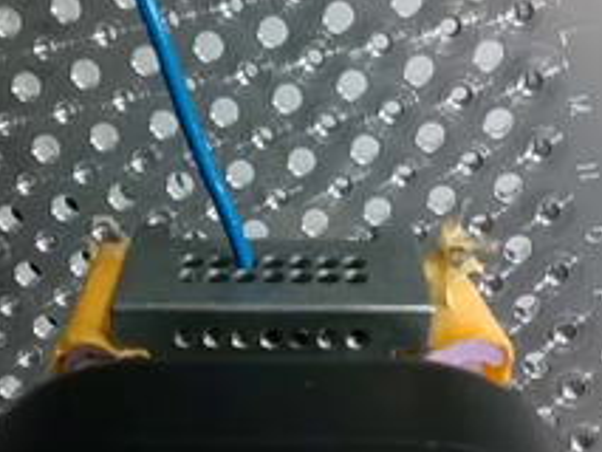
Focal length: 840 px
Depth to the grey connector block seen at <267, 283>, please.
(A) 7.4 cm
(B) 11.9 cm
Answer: (B) 11.9 cm
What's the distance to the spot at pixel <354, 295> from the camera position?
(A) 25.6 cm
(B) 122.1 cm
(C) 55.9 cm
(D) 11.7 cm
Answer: (D) 11.7 cm
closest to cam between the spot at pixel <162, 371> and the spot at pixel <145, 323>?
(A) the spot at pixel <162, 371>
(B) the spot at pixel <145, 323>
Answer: (A) the spot at pixel <162, 371>
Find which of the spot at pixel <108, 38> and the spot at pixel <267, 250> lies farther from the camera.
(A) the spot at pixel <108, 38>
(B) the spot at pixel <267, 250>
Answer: (A) the spot at pixel <108, 38>
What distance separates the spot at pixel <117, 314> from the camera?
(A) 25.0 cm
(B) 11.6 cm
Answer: (B) 11.6 cm
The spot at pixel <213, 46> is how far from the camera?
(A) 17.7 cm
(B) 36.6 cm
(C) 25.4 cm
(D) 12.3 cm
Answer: (C) 25.4 cm
